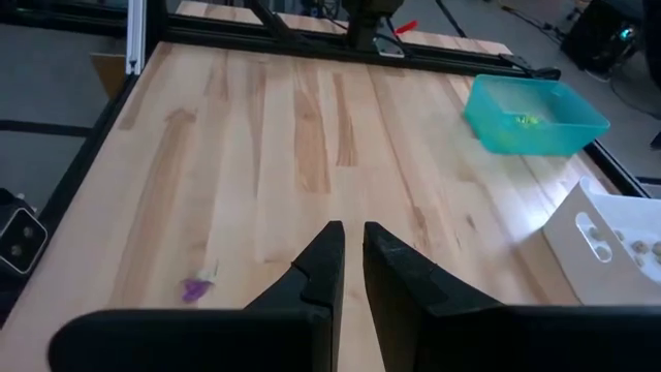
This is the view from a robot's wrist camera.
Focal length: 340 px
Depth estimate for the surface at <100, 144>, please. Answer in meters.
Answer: 0.397 m
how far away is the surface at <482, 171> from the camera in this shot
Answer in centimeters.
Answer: 48.3 cm
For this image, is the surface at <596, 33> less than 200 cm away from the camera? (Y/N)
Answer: N
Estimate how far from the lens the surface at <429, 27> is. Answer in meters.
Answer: 3.021 m
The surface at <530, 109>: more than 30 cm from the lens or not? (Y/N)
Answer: Y
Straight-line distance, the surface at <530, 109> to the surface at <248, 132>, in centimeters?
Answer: 50.2 cm
